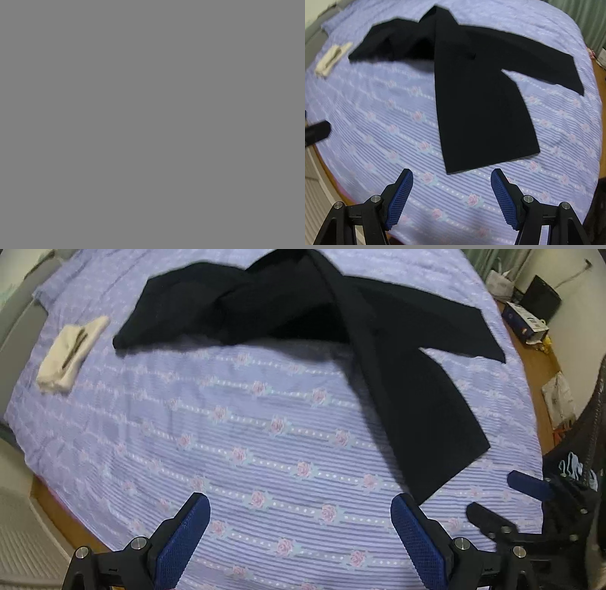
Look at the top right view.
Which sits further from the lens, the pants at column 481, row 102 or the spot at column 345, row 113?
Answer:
The spot at column 345, row 113 is the more distant one.
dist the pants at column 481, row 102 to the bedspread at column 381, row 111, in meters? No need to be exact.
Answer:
approx 0.24 meters
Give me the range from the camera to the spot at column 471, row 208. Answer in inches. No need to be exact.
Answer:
Estimated at 8 inches.
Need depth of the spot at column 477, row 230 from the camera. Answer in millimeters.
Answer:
186 millimeters, roughly.
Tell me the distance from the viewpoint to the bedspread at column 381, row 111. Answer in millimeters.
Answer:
The camera is 310 millimeters from the bedspread at column 381, row 111.
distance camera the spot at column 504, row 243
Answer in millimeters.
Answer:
Depth: 169 millimeters.
